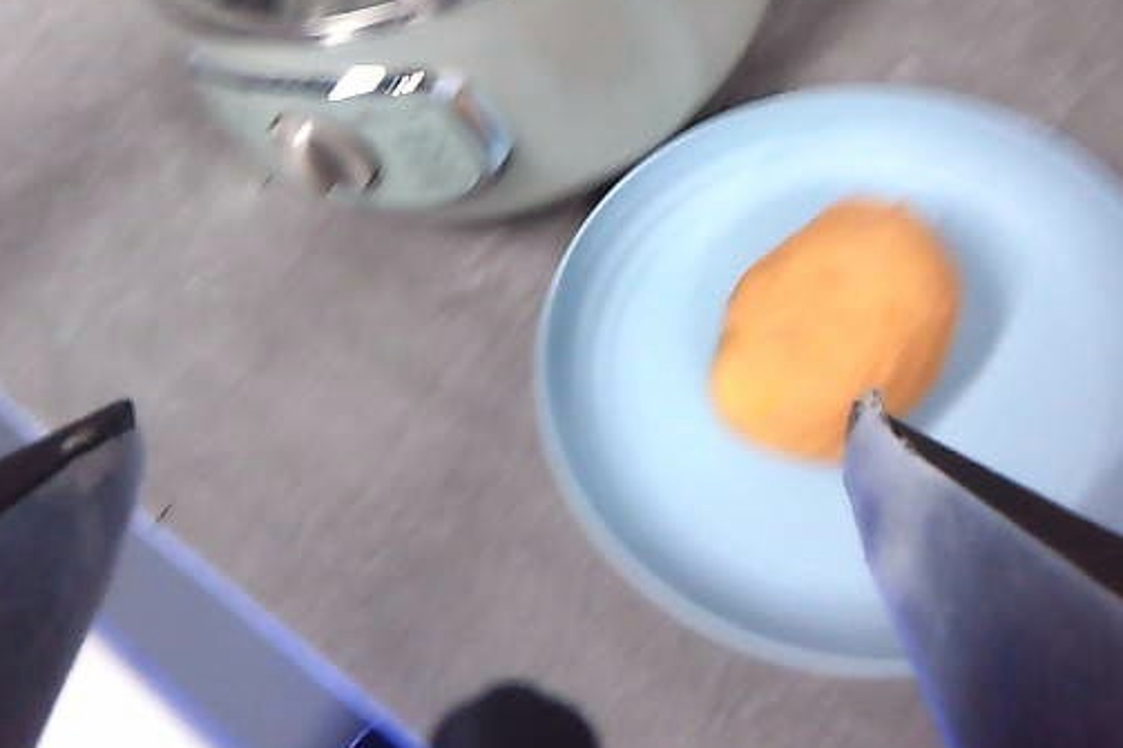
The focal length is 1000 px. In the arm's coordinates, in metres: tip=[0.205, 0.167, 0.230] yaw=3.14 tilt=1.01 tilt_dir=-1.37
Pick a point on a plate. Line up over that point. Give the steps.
Plate: pixel (704, 507)
Where the gripper would land: (703, 718)
Gap right in the image ≈ 0.008 m
Gap up in the image ≈ 0.061 m
Image right, in the arm's axes = (cos(yaw), sin(yaw)) = (cos(3.14), sin(3.14)) = (-1.000, 0.002)
Image up, in the arm's axes = (-sin(yaw), cos(yaw)) = (-0.002, -1.000)
Move = gap right × image right + gap up × image up = 0.008 × (-1.000, 0.002) + 0.061 × (-0.002, -1.000) = (-0.008, -0.061) m
New position = tip + move = (0.205, 0.167) + (-0.008, -0.061) = (0.197, 0.106) m
Distance to move = √((-0.008)² + (-0.061)²) = 0.062 m
Lined up before moving (within 0.02 m)? 0.062 ≥ 0.02, so no
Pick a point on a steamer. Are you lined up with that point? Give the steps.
Steamer: pixel (481, 36)
Where the gripper would land: (703, 718)
Gap right in the image ≈ -0.034 m
Gap up in the image ≈ 0.176 m
Image right, in the arm's axes = (cos(yaw), sin(yaw)) = (cos(3.14), sin(3.14)) = (-1.000, 0.002)
Image up, in the arm's axes = (-sin(yaw), cos(yaw)) = (-0.002, -1.000)
Move = gap right × image right + gap up × image up = -0.034 × (-1.000, 0.002) + 0.176 × (-0.002, -1.000) = (0.034, -0.176) m
New position = tip + move = (0.205, 0.167) + (0.034, -0.176) = (0.239, -0.009) m
Distance to move = √(0.034² + (-0.176)²) = 0.179 m
Lined up (within 0.02 m)? 0.179 ≥ 0.02, so no
